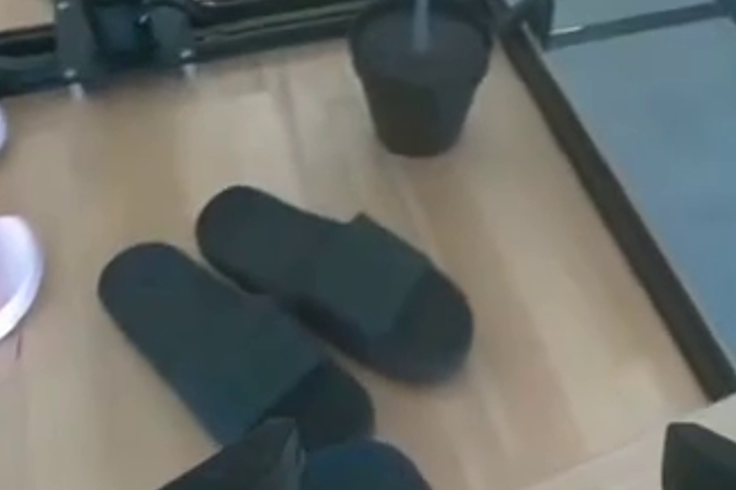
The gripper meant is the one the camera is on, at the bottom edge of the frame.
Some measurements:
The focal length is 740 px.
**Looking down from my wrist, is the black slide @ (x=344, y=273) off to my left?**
Yes

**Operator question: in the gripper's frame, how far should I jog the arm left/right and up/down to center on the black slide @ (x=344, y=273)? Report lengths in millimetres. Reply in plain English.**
In the end effector's frame, pointing the fingers straight at the black slide @ (x=344, y=273) calls for a shift of 69 mm to the left and 85 mm down.

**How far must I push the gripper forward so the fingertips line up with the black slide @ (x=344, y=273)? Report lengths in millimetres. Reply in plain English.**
For the fingertips to be even with the black slide @ (x=344, y=273), the arm must advance 419 mm.

